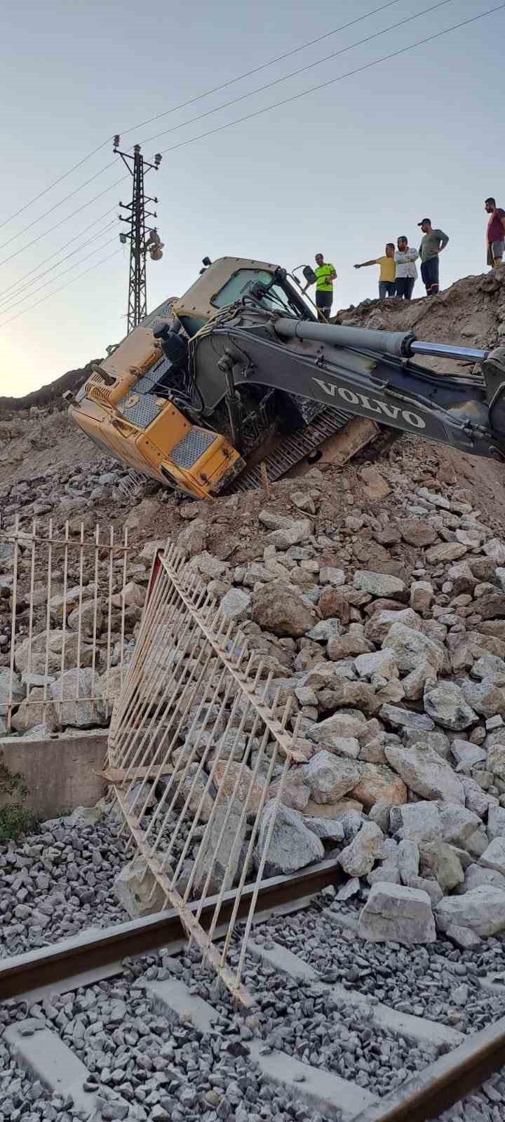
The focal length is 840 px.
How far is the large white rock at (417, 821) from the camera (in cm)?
485.9
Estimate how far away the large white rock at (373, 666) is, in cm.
650.8
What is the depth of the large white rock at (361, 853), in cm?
460.9
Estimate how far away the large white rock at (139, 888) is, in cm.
418.4
